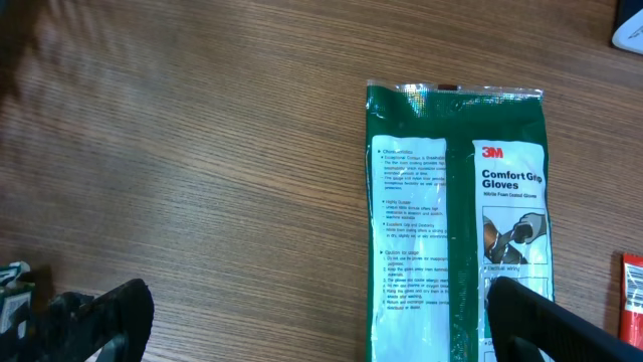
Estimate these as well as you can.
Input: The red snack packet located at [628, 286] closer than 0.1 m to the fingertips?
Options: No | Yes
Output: No
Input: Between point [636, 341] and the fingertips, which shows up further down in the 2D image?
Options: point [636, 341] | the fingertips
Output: point [636, 341]
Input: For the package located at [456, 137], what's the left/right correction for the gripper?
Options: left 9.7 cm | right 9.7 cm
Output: right 9.7 cm
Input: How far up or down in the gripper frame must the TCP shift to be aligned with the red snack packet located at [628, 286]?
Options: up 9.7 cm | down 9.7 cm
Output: down 9.7 cm
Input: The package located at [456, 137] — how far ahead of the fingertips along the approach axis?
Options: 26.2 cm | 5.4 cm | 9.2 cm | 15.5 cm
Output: 15.5 cm
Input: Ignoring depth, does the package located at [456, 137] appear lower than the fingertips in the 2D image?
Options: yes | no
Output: no
